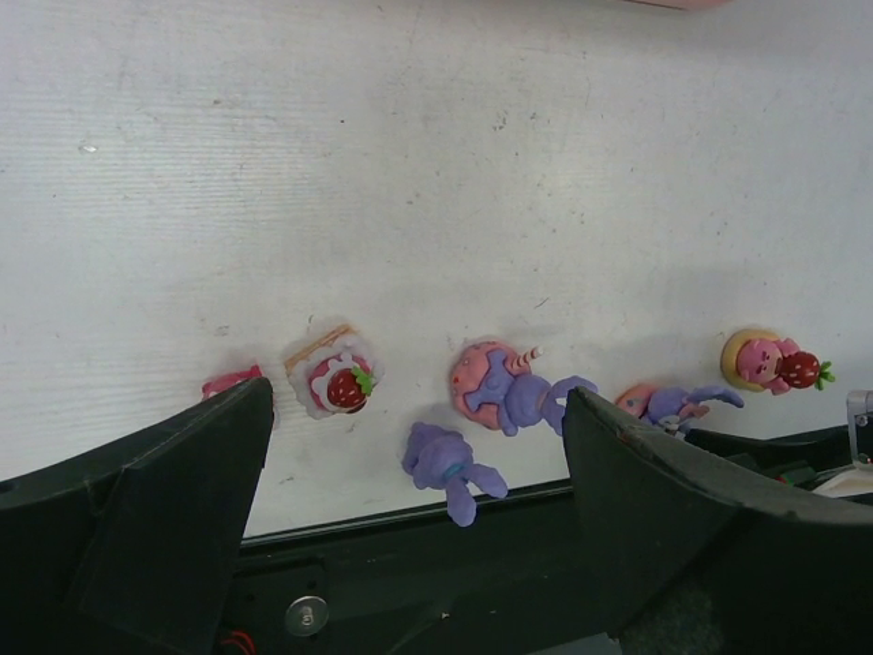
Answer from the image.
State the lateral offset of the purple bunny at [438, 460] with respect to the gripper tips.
right by 0.3 inches

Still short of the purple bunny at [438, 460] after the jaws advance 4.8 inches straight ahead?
no

